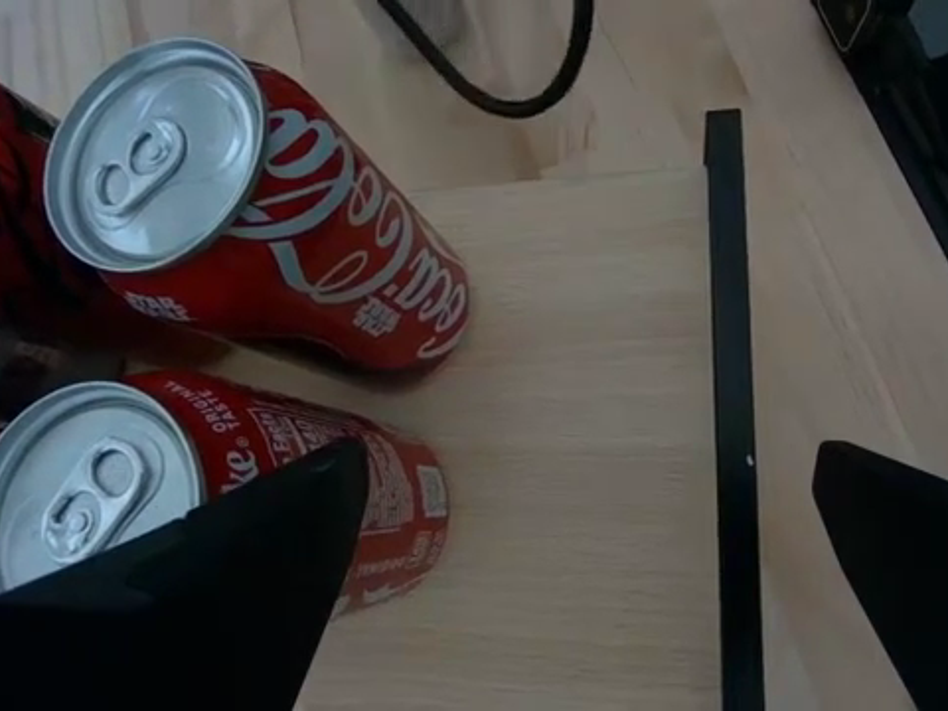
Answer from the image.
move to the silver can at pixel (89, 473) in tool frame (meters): left 0.09, then down 0.00, then forward 0.01
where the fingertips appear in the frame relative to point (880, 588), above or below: above
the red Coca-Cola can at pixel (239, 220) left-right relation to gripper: left
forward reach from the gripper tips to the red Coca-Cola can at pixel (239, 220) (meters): 0.03
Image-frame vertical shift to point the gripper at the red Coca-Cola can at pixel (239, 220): up
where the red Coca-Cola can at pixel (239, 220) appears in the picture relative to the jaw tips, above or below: above
